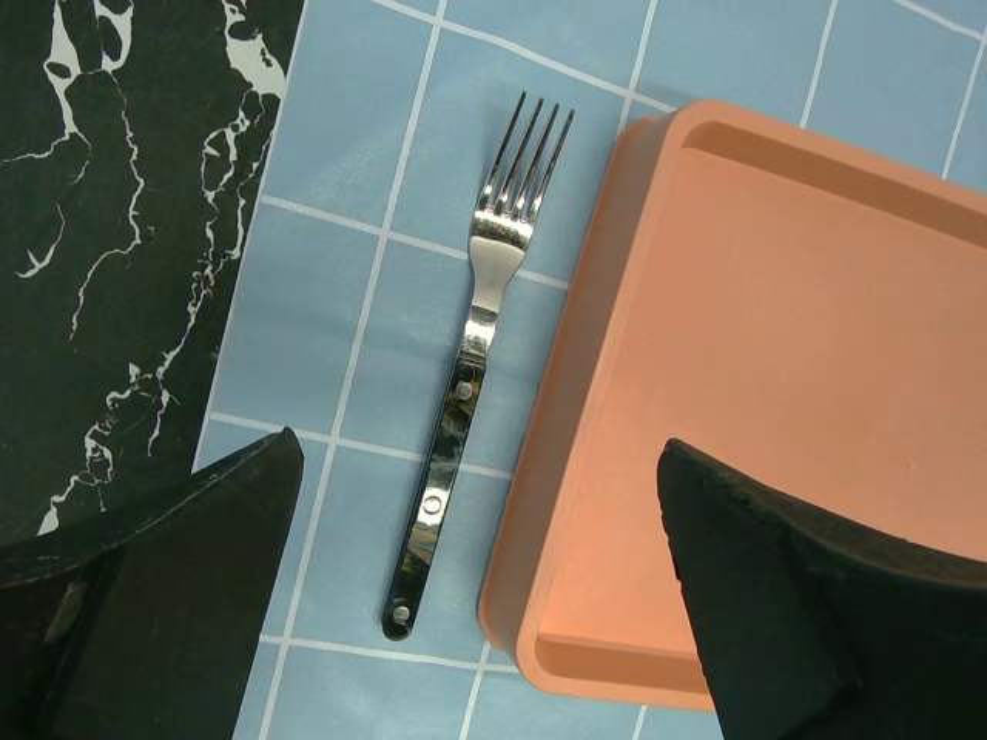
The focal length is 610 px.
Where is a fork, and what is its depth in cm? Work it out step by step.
Location: (505, 215)
Opposite edges: (382, 613), (543, 100)
Span in pixels = sqrt((543 - 382)**2 + (613 - 100)**2) = 538 px
Physical span ~ 20.9 cm
Distance from the camera = focal length * physical span / span in pixels = 610 * 20.9 / 538 = 23.7 cm
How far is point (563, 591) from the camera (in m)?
0.242
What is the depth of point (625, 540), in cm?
24.7
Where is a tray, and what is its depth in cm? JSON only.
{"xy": [776, 309], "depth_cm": 25.2}
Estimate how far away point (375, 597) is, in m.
0.241
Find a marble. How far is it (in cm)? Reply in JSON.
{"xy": [142, 107], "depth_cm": 20.7}
